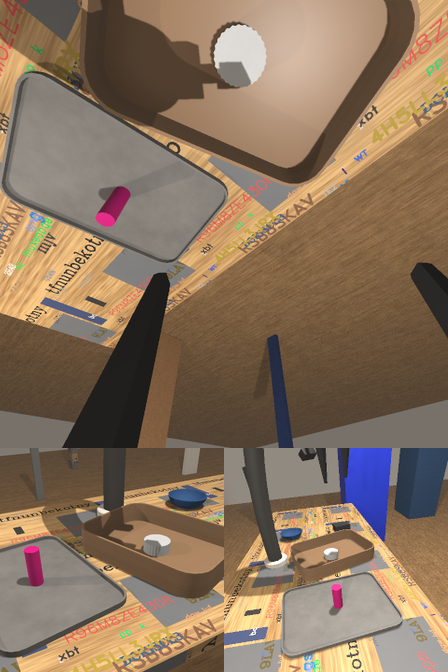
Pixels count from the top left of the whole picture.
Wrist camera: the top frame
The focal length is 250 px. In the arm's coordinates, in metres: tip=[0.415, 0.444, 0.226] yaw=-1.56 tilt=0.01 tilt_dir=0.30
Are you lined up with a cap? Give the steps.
Cap: pixel (240, 56)
Going straight down, the gripper lands at: (251, 97)
Gap right in the image ≈ -0.014 m
Gap up in the image ≈ 0.046 m
Image right, in the arm's axes = (cos(yaw), sin(yaw)) = (cos(-1.56), sin(-1.56)) = (0.011, -1.000)
Image up, in the arm's axes = (-sin(yaw), cos(yaw)) = (1.000, 0.011)
Move = gap right * image right + gap up * image up = -0.014 * (0.011, -1.000) + 0.046 * (1.000, 0.011) = (0.046, 0.015) m
Target = tip + move = (0.415, 0.444) + (0.046, 0.015) = (0.461, 0.459) m
Length of the move = sqrt(0.046^2 + 0.015^2) = 0.048 m
Lined up (within 0.02 m)? 0.048 >= 0.02, so no
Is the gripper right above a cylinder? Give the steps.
Cylinder: pixel (113, 207)
Going straight down, the gripper lands at: (251, 97)
Gap right in the image ≈ -0.195 m
Gap up in the image ≈ -0.122 m
Image right, in the arm's axes = (cos(yaw), sin(yaw)) = (cos(-1.56), sin(-1.56)) = (0.011, -1.000)
Image up, in the arm's axes = (-sin(yaw), cos(yaw)) = (1.000, 0.011)
Move = gap right * image right + gap up * image up = -0.195 * (0.011, -1.000) + (-0.122) * (1.000, 0.011) = (-0.124, 0.194) m
Target = tip + move = (0.415, 0.444) + (-0.124, 0.194) = (0.291, 0.638) m
Length of the move = sqrt((-0.124)^2 + 0.194^2) = 0.230 m
Lined up (within 0.02 m)? 0.230 >= 0.02, so no
